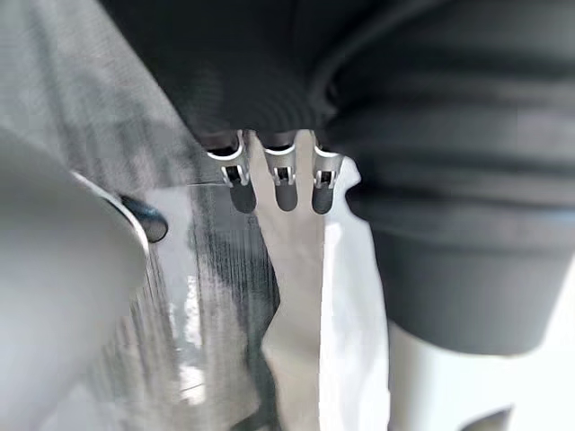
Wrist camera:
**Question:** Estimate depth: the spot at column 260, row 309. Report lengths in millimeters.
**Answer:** Around 609 mm.

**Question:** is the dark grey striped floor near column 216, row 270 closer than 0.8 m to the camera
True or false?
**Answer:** true

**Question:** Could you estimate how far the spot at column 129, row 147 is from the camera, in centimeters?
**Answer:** 50.7 cm or so.

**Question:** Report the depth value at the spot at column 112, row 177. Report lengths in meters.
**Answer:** About 0.505 m.

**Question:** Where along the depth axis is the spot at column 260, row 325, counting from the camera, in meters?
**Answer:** The camera is 0.615 m from the spot at column 260, row 325.

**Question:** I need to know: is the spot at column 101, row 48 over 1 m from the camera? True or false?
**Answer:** false

